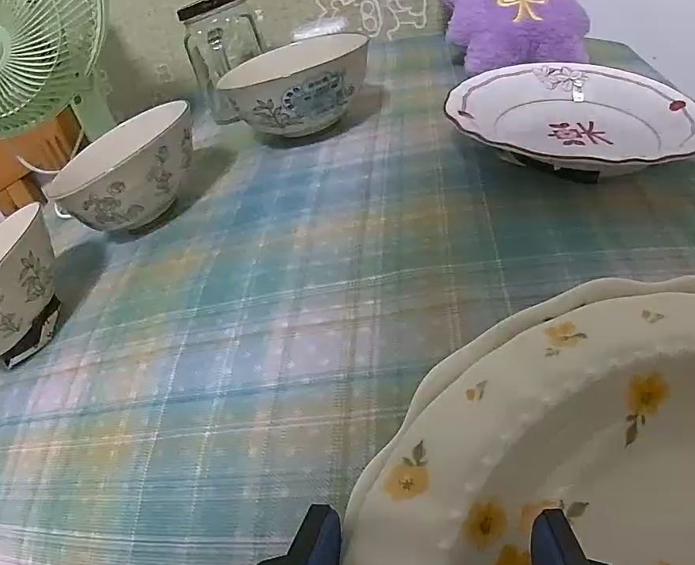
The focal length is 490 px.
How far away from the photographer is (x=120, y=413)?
0.22 metres

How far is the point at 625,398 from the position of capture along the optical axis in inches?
4.62

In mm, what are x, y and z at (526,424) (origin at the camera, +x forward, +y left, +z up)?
(113, -45, -35)

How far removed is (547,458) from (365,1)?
1.808 feet

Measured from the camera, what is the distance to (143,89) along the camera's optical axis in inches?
23.47

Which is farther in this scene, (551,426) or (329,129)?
(329,129)

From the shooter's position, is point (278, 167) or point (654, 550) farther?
point (278, 167)

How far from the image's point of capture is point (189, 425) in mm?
202

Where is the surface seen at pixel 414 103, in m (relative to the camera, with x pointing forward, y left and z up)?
(0.395, -0.051, 0.155)

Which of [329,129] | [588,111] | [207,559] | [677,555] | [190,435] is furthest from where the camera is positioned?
[329,129]

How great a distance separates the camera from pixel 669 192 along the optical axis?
237mm

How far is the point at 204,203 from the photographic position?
1.172 feet

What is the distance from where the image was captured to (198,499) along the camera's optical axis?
172 millimetres

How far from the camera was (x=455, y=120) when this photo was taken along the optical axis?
0.28 metres

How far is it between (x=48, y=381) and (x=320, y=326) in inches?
7.28

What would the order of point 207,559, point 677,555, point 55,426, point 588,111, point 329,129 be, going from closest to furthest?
point 677,555 < point 207,559 < point 55,426 < point 588,111 < point 329,129

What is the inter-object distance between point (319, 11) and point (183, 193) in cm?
29.9

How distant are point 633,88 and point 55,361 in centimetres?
43.9

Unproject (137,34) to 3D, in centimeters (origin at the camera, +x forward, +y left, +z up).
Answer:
(54.3, 28.4, 33.7)

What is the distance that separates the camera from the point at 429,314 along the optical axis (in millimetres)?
209

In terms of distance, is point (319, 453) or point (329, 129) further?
point (329, 129)

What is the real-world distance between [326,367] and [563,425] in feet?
0.36

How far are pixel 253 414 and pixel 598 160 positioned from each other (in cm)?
20.2
